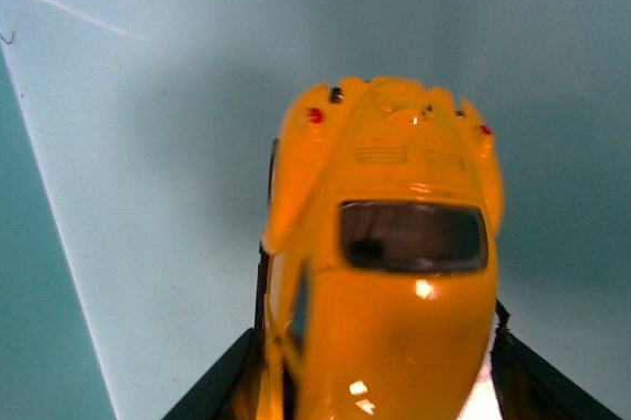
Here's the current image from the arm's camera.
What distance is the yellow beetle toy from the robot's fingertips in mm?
35
